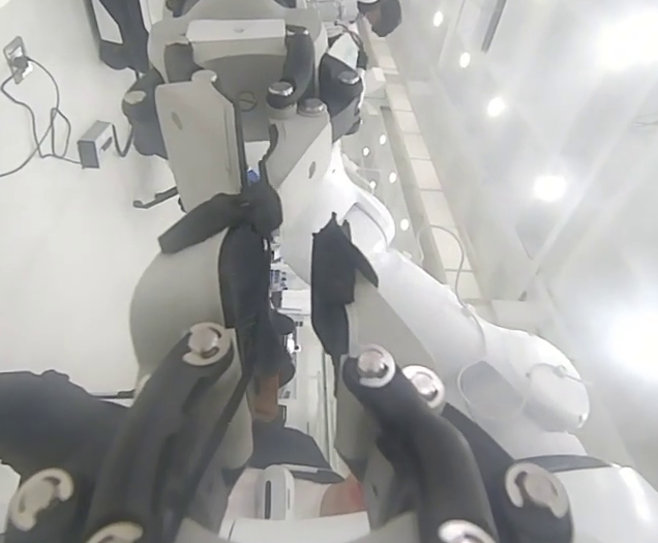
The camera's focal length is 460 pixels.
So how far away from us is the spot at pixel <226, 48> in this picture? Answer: 0.16 m.
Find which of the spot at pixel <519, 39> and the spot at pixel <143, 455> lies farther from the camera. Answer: The spot at pixel <519, 39>.
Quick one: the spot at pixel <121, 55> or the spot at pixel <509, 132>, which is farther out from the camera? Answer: The spot at pixel <509, 132>.
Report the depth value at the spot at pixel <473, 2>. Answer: 6.13 m.
